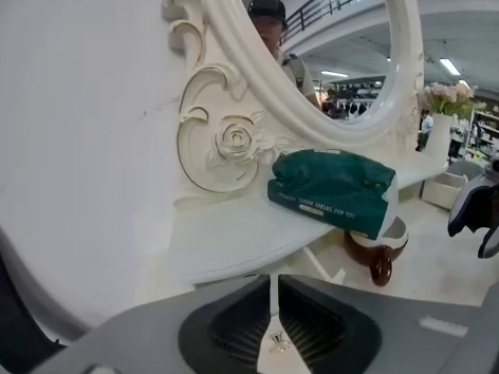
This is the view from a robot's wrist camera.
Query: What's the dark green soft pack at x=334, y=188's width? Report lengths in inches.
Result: Somewhere near 3.3 inches.
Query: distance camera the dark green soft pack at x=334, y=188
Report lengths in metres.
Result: Roughly 0.169 metres from the viewpoint.
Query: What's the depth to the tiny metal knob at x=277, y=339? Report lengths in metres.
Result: The camera is 0.127 metres from the tiny metal knob at x=277, y=339.
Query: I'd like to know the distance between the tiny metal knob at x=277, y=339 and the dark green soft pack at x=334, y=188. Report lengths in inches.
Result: I'd say 6.6 inches.
